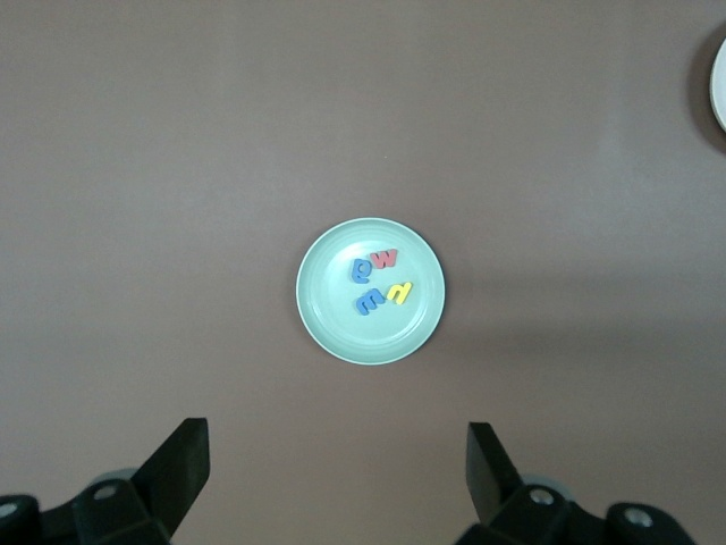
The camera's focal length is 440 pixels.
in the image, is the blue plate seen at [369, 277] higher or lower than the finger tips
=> Higher
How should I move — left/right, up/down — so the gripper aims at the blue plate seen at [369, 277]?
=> Right 1.3 centimetres / up 2.3 centimetres
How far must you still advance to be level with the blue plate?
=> 44.9 centimetres
